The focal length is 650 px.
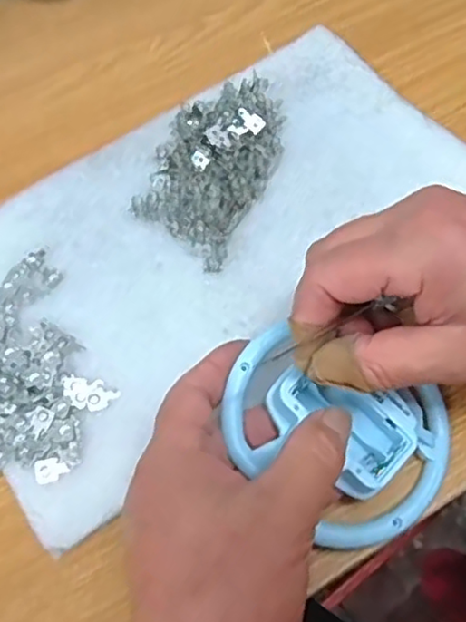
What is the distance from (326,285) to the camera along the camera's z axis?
0.244 m

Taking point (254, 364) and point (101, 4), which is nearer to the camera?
point (254, 364)

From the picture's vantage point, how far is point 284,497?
22.6 centimetres

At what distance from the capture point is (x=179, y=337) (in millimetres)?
327

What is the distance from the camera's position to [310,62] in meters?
0.422

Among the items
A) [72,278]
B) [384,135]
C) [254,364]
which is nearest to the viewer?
[254,364]

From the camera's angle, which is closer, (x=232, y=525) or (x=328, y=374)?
(x=232, y=525)

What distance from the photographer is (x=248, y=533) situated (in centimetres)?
21.3

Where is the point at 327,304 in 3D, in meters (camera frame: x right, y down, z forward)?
(0.037, -0.003, 0.251)

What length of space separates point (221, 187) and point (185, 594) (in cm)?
22.8

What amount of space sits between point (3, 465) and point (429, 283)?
0.205m

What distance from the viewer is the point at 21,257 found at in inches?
13.99

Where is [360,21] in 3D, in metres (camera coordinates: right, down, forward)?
(0.090, -0.204, 0.454)

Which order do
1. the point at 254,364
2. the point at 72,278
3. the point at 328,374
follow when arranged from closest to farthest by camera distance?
the point at 328,374, the point at 254,364, the point at 72,278

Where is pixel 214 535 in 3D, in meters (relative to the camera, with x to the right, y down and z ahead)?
(-0.006, 0.073, 0.210)

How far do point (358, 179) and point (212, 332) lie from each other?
0.417 feet

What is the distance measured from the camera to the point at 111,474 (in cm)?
29.6

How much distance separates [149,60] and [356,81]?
14.4 cm

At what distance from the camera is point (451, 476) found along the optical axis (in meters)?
0.295

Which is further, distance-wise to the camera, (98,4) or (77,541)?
(98,4)

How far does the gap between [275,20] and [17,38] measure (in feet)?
0.604

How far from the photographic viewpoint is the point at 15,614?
278mm

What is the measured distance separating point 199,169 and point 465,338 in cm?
19.5
